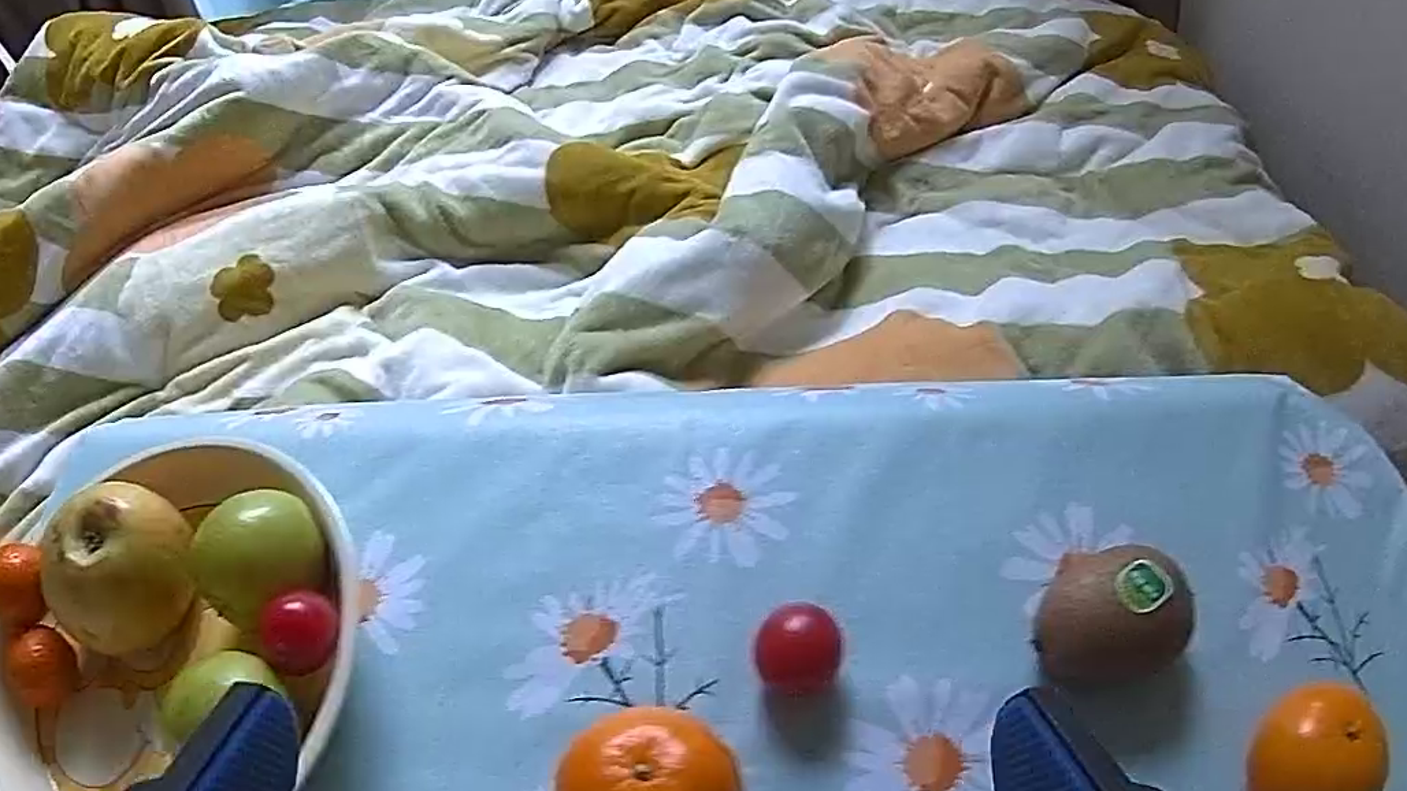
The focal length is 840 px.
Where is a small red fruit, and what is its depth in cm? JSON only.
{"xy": [798, 639], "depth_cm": 27.2}
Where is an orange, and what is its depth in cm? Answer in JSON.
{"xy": [646, 788], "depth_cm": 22.8}
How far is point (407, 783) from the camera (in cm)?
28.1
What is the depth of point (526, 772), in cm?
28.0
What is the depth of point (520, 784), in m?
0.278
